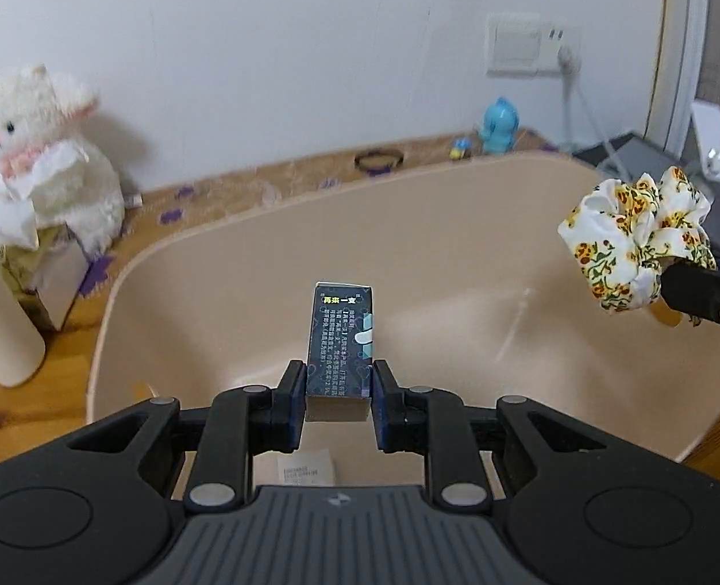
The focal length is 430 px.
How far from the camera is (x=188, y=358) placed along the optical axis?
9.89 inches

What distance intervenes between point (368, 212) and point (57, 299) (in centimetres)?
30.8

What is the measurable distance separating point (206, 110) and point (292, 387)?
0.464 meters

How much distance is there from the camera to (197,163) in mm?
515

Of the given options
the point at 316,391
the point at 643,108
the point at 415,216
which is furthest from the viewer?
the point at 643,108

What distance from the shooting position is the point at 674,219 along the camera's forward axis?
13.2 cm

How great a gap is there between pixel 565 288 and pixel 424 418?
0.247m

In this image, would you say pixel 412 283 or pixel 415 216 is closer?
pixel 415 216

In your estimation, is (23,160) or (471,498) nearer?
(471,498)

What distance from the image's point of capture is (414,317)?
0.315 metres

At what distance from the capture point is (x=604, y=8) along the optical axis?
0.490 m

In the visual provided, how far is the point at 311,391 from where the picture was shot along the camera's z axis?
138 mm

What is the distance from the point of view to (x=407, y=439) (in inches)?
3.99

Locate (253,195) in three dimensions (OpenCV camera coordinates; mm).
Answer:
(-124, -114, 482)

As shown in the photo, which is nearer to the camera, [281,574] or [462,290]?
[281,574]

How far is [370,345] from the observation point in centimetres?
15.0

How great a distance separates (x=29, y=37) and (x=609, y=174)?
80.2 cm

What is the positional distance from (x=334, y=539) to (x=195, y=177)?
55.2 centimetres

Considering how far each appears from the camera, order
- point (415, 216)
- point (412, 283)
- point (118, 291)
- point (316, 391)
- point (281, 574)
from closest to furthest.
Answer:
point (281, 574), point (316, 391), point (118, 291), point (415, 216), point (412, 283)

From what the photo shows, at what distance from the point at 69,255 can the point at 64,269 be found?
19 millimetres

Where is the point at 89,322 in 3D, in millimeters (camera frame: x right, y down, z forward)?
(-250, 31, 340)

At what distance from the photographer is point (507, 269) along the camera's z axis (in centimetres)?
31.9

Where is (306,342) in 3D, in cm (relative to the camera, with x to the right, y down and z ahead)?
(-3.7, 3.5, 29.7)
